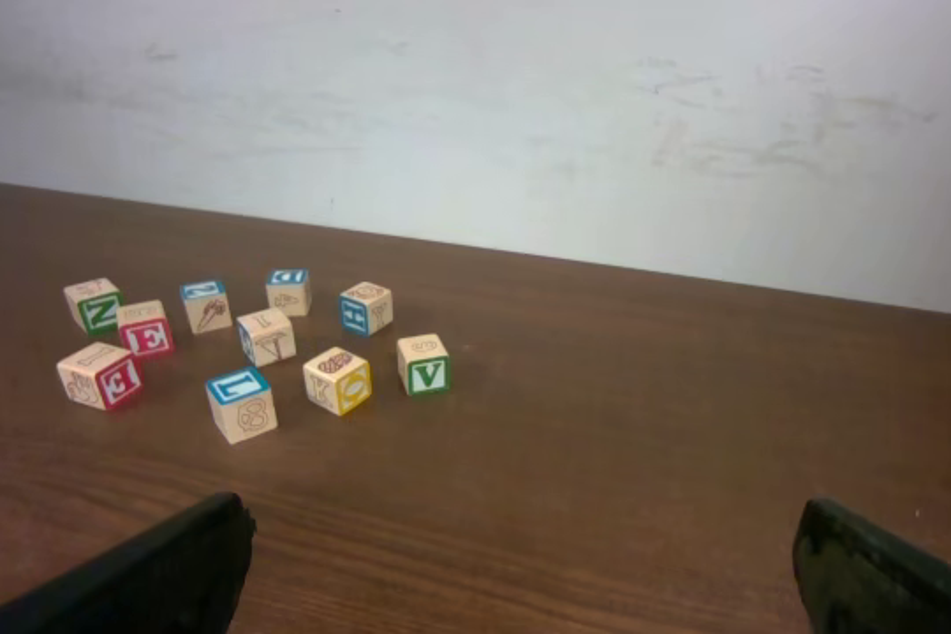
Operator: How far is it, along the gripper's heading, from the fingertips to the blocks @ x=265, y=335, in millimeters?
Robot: 297
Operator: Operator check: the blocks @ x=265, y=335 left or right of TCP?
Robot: left
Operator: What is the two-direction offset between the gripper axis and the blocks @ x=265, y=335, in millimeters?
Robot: 187 left, 114 down
